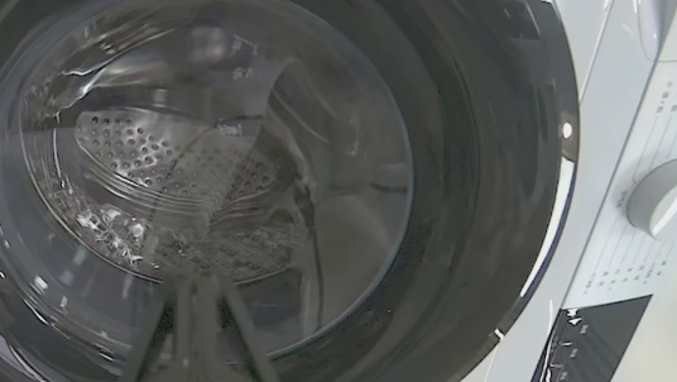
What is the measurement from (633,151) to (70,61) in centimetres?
39.9

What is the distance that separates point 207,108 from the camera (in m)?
0.44

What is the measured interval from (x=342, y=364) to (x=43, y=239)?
0.26 m

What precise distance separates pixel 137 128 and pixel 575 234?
34.1 centimetres

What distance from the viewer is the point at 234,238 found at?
49.3 cm

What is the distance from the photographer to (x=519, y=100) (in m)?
0.40

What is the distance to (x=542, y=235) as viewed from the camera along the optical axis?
445mm

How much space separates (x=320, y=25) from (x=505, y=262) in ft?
0.66

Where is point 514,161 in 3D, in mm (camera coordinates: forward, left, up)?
(418, -106, 17)

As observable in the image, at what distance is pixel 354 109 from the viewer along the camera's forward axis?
427mm

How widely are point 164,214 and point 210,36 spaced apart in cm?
14.9

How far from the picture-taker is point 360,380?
494 mm

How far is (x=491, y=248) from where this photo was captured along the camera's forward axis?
44.7 cm

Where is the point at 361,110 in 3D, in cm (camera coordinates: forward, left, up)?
(42.5, -1.3, 5.2)

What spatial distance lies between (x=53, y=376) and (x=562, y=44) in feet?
1.42

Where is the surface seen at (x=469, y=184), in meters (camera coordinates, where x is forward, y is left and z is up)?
(0.429, -0.082, 0.004)

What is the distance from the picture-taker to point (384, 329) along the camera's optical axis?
483 mm

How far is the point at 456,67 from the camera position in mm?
390
